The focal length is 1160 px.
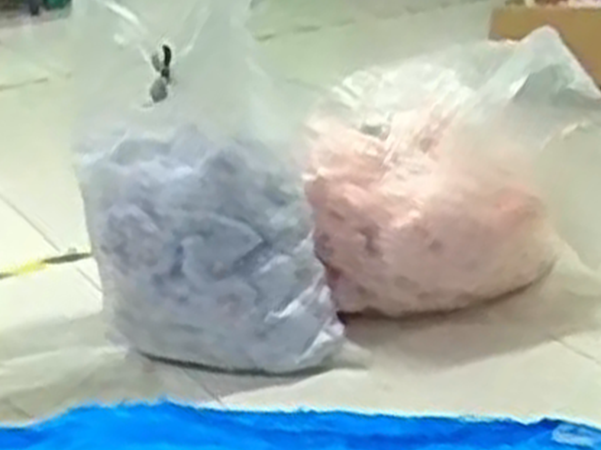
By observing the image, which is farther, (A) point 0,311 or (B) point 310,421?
(A) point 0,311

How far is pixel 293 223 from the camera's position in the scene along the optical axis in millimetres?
1865

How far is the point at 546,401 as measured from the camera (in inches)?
81.80

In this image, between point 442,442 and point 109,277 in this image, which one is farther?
point 109,277

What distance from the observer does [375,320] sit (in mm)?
2059

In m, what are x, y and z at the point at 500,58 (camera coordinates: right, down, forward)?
(0.349, -0.291, 2.039)

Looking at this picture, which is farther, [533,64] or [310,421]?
[533,64]

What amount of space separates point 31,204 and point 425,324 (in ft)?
3.165

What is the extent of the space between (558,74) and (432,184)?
31.9cm

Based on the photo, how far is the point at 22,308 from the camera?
2188 millimetres

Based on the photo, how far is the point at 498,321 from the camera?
2.105 metres

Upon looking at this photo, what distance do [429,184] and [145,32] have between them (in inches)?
21.95

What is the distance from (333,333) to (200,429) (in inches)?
15.02

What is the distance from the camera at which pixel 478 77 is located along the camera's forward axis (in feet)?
6.660

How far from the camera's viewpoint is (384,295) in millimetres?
2026

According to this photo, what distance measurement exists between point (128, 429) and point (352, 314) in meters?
0.565

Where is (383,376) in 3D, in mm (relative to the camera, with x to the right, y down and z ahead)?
(141, 261, 2002)

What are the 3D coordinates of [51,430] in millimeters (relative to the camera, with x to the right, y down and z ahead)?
(-341, 282, 1572)

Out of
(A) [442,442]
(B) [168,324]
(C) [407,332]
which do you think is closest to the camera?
(A) [442,442]

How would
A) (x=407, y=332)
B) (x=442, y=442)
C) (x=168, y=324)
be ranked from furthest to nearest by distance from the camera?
(x=407, y=332) > (x=168, y=324) > (x=442, y=442)

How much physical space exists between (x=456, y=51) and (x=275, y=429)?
78.9 cm

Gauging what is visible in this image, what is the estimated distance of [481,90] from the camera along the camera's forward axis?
2.064m

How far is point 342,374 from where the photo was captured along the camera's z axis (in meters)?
1.972
